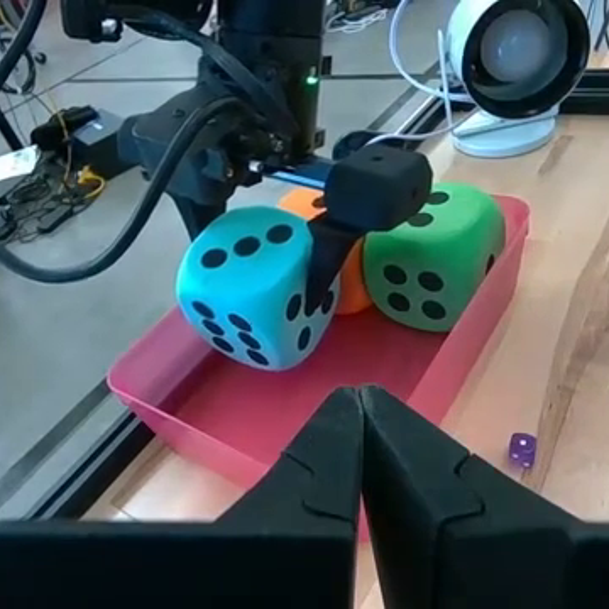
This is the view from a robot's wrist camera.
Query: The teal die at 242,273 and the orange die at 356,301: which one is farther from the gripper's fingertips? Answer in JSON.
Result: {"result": "orange die"}
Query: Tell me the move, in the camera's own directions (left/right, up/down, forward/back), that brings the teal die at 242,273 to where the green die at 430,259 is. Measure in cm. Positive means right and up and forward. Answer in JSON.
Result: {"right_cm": 11.5, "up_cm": 1.1, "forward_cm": 3.2}
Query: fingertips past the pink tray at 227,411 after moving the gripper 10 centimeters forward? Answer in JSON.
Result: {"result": false}
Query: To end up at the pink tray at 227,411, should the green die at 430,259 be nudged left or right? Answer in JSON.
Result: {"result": "left"}
